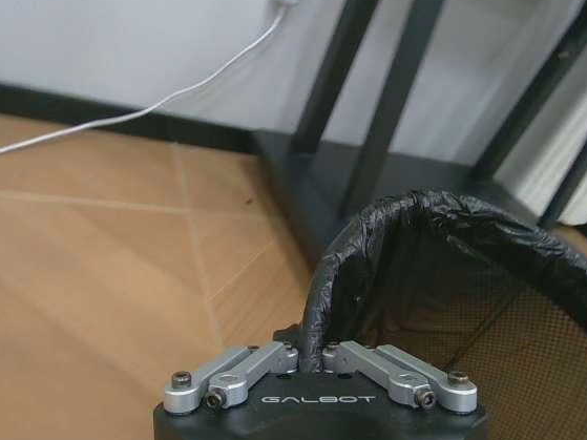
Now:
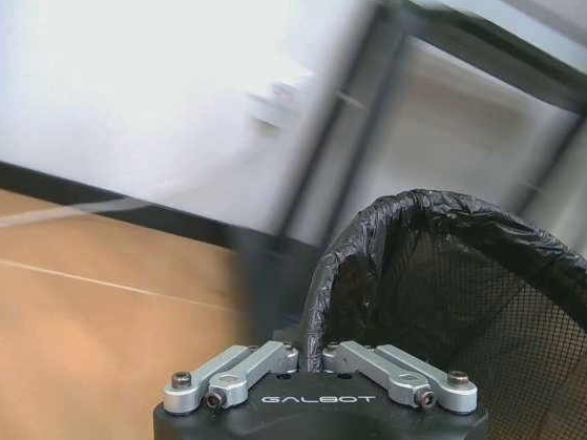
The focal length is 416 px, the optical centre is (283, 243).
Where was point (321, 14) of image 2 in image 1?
out of view
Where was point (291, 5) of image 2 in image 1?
out of view
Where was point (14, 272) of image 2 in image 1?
[182, 212]
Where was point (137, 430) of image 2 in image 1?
hidden
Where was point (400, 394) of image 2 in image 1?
moved
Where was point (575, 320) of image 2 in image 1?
moved
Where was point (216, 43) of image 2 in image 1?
out of view
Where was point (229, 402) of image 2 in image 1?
moved
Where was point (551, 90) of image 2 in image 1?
out of view
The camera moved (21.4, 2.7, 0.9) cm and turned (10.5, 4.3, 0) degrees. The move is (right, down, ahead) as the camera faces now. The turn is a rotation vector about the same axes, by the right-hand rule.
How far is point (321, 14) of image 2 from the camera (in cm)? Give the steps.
Same point in image 1: out of view, so can't triangulate
Depth by eye ≈ 77.5 cm
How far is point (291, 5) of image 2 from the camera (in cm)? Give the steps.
Same point in image 1: out of view, so can't triangulate
Depth by eye ≈ 75.9 cm
